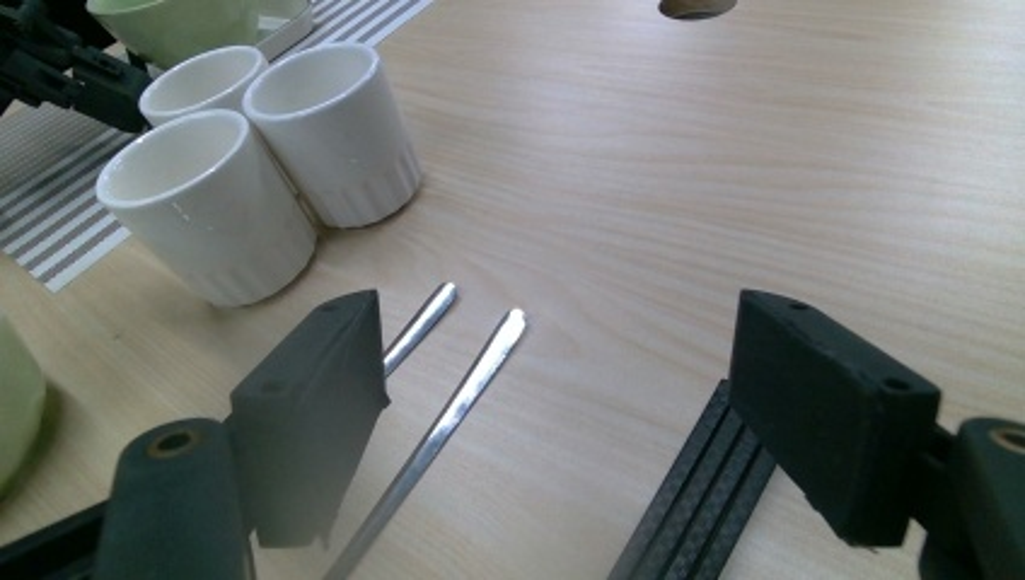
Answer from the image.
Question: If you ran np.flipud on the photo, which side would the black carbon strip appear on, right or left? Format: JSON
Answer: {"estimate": "right"}

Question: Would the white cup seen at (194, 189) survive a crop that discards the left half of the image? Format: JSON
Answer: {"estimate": "no"}

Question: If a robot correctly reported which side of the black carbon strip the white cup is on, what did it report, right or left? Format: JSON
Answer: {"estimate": "left"}

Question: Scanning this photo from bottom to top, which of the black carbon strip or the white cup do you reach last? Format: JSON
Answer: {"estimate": "the white cup"}

